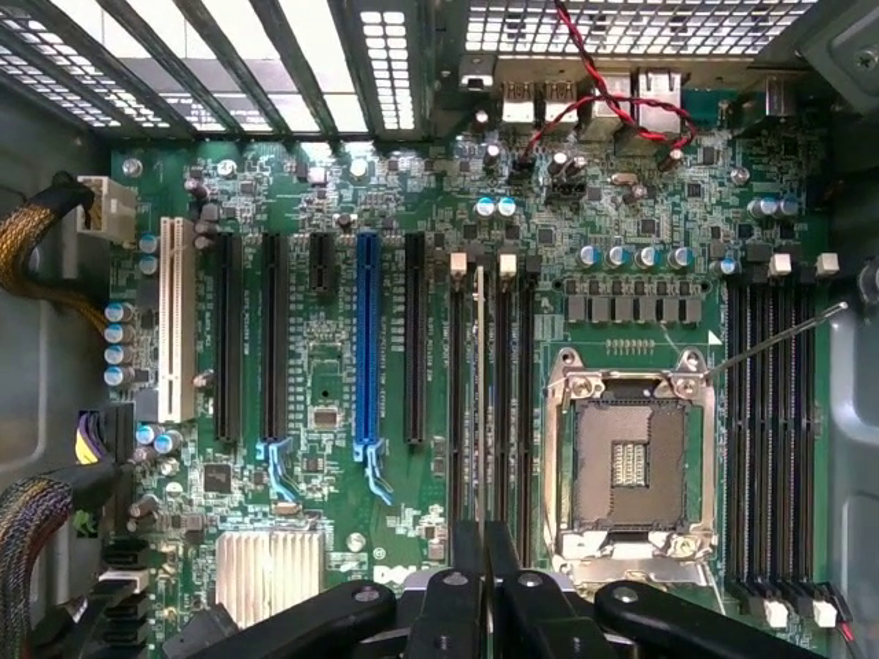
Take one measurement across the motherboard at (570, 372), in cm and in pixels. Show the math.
Real size ≈ 31.7 cm
Opposite edges: (106, 376), (826, 370)
Size in pixels = √((826 − 106)² + (376 − 370)²) = 720 px
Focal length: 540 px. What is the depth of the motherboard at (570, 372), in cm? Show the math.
Distance from the camera = focal length × real size / size in pixels = 540 × 31.7 / 720 = 23.8 cm
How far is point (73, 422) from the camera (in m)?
0.222
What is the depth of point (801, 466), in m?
0.237
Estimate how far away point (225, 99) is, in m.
0.204
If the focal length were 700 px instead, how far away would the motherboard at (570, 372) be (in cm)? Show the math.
Distance from the camera = focal length × real size / size in pixels = 700 × 31.7 / 720 = 30.8 cm
